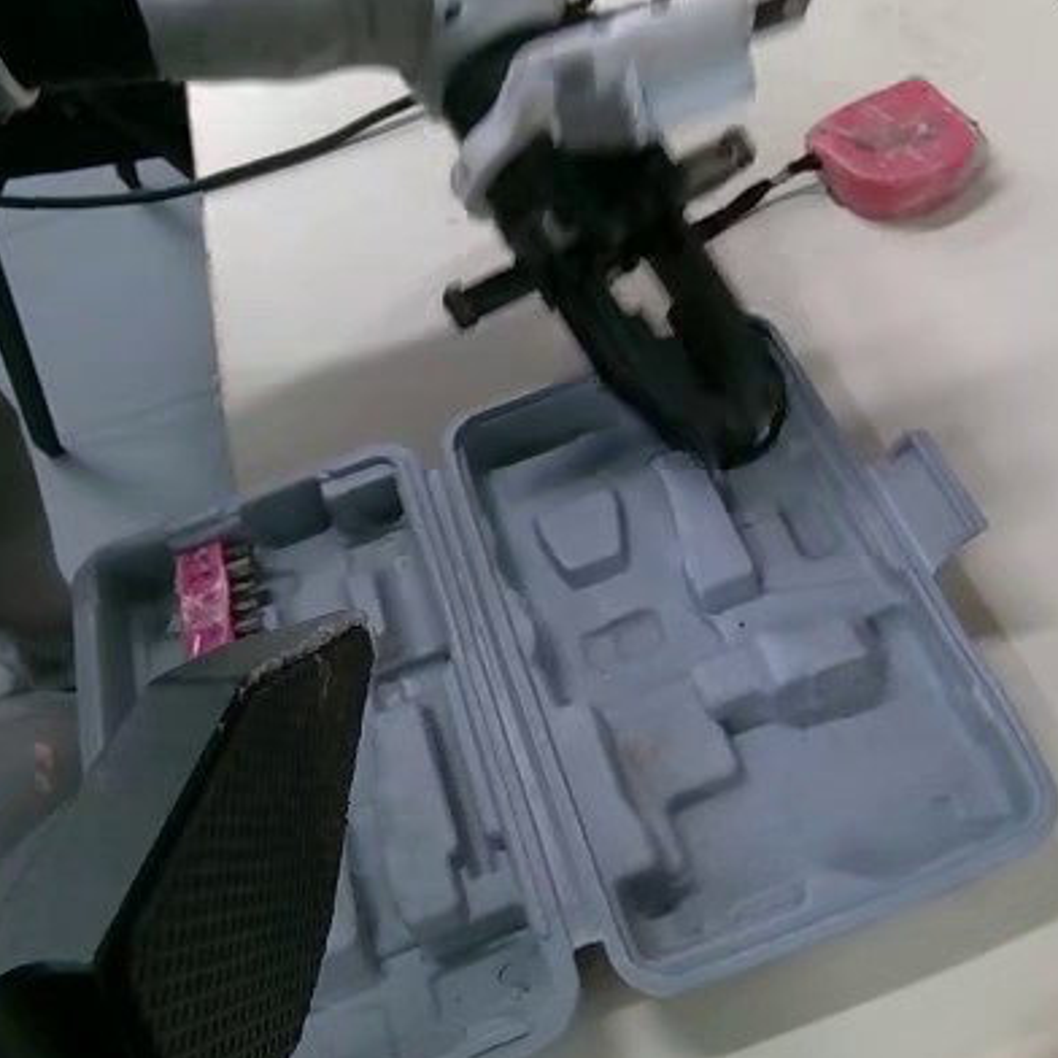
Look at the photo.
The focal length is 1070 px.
Before I pick it up, is the pink tape measure wider than 13cm? True or false?
False
